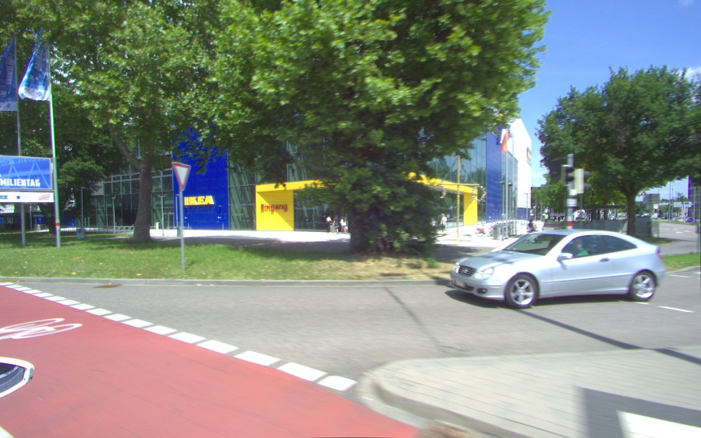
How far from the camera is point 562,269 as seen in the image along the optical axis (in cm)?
668

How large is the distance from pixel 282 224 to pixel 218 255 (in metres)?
27.6

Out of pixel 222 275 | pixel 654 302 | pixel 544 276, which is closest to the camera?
pixel 544 276

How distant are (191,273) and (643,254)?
34.4 ft

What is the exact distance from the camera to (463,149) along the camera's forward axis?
11320mm

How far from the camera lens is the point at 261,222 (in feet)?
136

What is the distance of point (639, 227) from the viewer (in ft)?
93.2

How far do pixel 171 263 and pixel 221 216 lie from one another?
3524 centimetres

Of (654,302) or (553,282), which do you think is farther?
(654,302)

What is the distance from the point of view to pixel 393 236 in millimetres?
11998

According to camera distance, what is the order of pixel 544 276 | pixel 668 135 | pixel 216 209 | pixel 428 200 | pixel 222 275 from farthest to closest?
pixel 216 209
pixel 668 135
pixel 428 200
pixel 222 275
pixel 544 276

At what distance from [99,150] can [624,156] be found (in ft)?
178

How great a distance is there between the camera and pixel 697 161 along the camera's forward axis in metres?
18.3

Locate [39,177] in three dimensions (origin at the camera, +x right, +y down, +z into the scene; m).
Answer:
(-15.25, -2.24, 17.57)

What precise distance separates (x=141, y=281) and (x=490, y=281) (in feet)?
27.7

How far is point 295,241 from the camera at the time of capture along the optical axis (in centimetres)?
2816

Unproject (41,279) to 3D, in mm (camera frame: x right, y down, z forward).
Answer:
(-8313, 1393, 9621)

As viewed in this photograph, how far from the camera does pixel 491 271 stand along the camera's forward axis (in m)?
6.89

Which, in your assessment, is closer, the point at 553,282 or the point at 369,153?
the point at 553,282

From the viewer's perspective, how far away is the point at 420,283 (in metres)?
9.18

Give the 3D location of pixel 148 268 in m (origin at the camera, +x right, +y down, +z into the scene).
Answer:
(-5.91, 1.19, 10.44)

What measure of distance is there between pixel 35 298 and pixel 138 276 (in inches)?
93.9

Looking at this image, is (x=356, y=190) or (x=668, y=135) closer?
(x=356, y=190)
